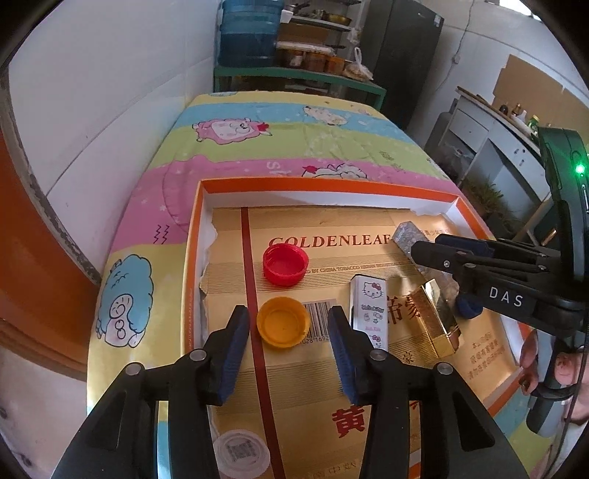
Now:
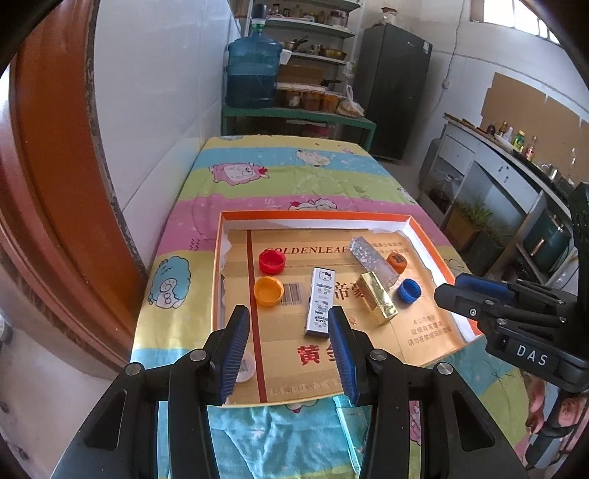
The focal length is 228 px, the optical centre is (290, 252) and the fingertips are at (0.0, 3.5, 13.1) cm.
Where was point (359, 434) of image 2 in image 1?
out of view
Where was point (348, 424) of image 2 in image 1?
out of view
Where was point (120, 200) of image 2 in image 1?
[39, 179]
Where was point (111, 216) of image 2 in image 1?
[27, 204]
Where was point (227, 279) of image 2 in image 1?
[210, 298]
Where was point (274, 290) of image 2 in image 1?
[292, 319]
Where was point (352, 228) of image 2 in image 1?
[391, 207]
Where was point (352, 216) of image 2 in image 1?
[387, 190]
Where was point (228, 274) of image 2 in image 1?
[212, 288]
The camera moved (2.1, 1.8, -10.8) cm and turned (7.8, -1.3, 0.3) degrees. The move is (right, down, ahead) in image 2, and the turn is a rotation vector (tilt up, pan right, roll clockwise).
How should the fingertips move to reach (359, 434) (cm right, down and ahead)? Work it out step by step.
In image 1: out of view, so can't triangulate
Depth by eye ≈ 13.9 cm
Right of the camera ≈ 5.9 cm
Down from the camera ≈ 15.4 cm
Offset = (right, down, depth) - fingertips = (5.9, 15.4, 13.9) - (0.0, 3.5, 13.1) = (5.9, 11.9, 0.8) cm
If I closed now, would that point be between the fingertips? no
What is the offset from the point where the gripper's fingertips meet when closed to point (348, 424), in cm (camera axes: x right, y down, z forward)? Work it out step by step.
In image 1: out of view, so can't triangulate
Depth by eye ≈ 14.6 cm
Right of the camera ≈ 4.9 cm
Down from the camera ≈ 14.4 cm
Offset = (right, down, depth) - fingertips = (4.9, 14.4, 14.6) - (0.0, 3.5, 13.1) = (4.9, 10.9, 1.5) cm
If I closed now, would that point be between the fingertips? no
